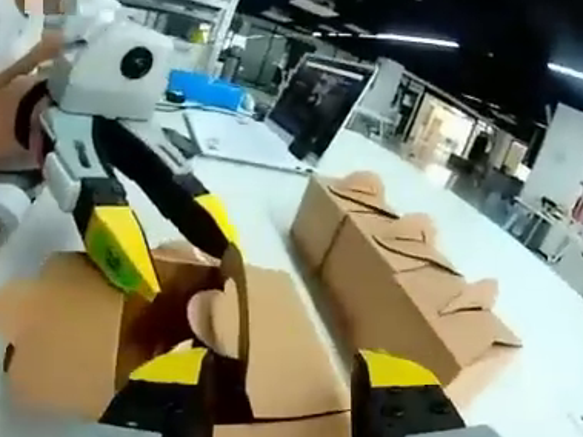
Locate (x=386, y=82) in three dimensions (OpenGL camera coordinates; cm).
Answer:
(162.2, 227.8, -496.3)

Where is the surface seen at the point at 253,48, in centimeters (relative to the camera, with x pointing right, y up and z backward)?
(-66.8, 298.5, -512.2)

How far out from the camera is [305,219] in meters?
0.390

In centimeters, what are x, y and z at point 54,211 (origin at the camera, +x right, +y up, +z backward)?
(-24.7, 0.4, -27.3)

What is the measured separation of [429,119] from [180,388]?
5.687m

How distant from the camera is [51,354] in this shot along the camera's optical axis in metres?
0.088

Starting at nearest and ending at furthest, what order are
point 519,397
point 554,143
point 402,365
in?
point 402,365, point 519,397, point 554,143

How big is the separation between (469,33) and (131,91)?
4669mm

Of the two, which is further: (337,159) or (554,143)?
(554,143)

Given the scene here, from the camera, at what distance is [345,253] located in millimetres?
311

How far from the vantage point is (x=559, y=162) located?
11.037 ft

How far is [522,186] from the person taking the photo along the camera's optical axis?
3966 mm

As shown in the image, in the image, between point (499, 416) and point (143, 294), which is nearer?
point (143, 294)

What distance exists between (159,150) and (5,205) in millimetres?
358

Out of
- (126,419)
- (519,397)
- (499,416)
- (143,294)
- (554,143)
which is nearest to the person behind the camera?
(126,419)

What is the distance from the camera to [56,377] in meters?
0.082

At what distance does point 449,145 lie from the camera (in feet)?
16.206

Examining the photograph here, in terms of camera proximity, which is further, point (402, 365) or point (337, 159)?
point (337, 159)

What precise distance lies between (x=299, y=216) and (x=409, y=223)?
153mm

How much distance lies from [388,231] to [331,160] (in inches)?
22.67

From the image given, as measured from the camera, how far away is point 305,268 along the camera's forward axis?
1.179ft

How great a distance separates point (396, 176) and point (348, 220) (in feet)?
2.444

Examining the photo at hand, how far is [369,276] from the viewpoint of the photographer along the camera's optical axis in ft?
0.878
